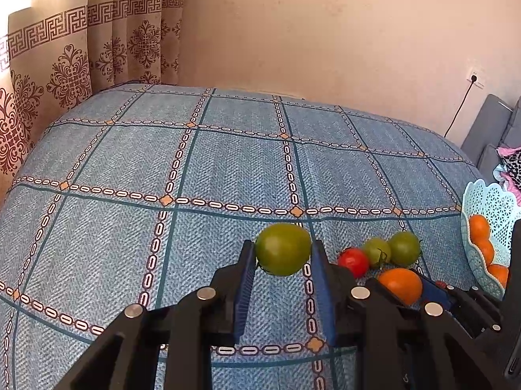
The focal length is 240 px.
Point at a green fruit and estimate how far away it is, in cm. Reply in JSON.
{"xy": [283, 246], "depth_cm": 11.7}
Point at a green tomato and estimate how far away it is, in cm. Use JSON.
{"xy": [377, 249], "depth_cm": 19.6}
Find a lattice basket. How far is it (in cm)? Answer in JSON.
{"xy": [480, 198], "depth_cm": 27.3}
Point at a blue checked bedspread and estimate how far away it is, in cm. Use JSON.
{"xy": [144, 191], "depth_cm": 21.2}
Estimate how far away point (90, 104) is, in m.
0.298
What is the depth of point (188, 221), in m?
0.201
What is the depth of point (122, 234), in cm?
17.4
